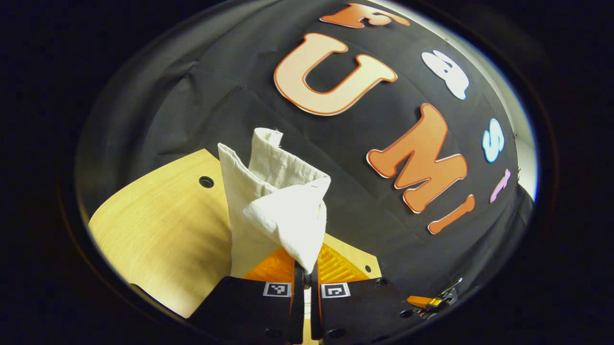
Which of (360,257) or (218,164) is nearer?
(218,164)

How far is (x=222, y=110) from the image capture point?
19.07 inches

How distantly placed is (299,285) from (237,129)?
0.60m

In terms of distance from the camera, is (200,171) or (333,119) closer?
(333,119)

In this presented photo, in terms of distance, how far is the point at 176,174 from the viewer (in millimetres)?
408

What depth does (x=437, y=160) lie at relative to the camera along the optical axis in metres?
0.39

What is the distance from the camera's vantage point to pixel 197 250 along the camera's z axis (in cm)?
28.2

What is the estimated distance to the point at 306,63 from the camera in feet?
1.18

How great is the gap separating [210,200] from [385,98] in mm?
678

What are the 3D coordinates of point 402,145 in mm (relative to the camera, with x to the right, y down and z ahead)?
(305, -108, 409)

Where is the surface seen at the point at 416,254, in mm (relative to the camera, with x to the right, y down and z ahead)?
(703, 569, 662)

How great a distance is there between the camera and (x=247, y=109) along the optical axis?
47.5 cm

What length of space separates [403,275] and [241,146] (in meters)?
1.24

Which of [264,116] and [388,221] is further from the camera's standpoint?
[388,221]

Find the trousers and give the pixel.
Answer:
[276, 206]

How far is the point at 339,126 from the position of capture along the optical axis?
0.44 meters

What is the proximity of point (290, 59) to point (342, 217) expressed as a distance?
2.365 ft

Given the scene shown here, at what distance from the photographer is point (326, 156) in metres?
0.50
